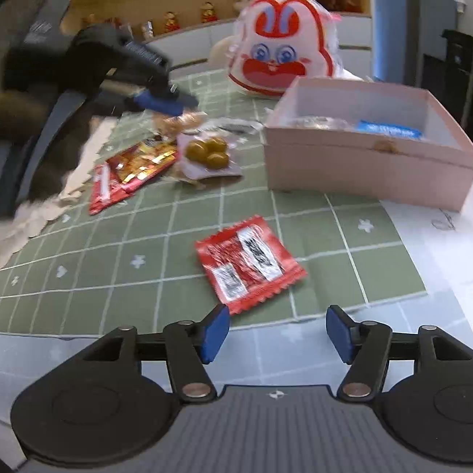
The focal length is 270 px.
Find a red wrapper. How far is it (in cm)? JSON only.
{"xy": [247, 266], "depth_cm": 19.4}
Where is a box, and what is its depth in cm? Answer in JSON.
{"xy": [432, 171], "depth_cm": 20.8}
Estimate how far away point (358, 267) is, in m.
0.20
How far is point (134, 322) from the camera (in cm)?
18.1
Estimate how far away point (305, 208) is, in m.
0.24
